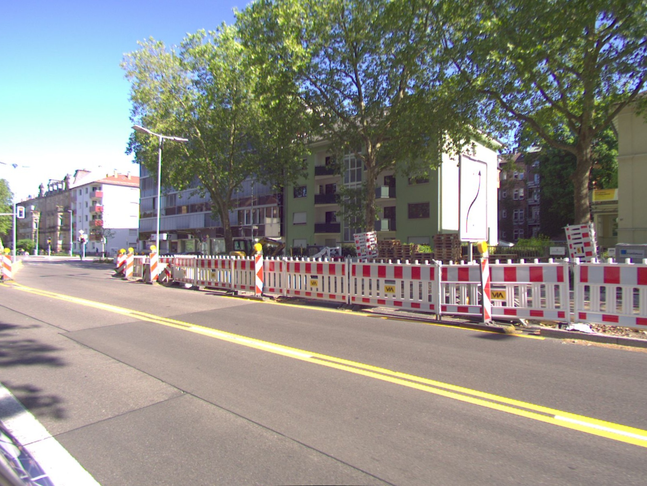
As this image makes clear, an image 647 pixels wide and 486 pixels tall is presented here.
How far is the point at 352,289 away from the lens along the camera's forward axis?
20.4 m

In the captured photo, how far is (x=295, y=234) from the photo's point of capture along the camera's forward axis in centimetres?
4273

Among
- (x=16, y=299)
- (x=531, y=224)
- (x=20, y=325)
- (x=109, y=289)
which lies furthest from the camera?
(x=531, y=224)

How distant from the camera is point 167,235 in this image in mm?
56925

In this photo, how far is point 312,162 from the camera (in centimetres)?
4133

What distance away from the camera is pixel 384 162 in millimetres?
24381

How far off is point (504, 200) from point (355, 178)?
52767mm

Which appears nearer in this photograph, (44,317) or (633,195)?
(44,317)

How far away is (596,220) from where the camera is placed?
2212 inches

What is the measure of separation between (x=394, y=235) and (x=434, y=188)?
5694mm

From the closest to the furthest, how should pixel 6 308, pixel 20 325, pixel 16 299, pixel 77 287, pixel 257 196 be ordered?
pixel 20 325 → pixel 6 308 → pixel 16 299 → pixel 77 287 → pixel 257 196

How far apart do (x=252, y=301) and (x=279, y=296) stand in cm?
83

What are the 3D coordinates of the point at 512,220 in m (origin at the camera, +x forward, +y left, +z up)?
(78.08, -36.83, 4.17)

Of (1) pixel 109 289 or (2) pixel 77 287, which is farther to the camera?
(2) pixel 77 287

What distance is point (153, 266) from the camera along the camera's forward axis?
15.8 m

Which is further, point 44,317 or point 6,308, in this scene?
point 6,308

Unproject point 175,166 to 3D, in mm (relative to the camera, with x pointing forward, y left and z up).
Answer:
(40596, 14842, 7447)

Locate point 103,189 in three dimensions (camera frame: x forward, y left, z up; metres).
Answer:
(80.23, 43.58, 10.38)

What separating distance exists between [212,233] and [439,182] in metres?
31.3

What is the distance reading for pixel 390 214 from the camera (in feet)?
124

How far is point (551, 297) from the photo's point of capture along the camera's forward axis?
1674 cm

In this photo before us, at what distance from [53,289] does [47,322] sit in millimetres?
7924

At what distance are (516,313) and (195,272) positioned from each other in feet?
32.9
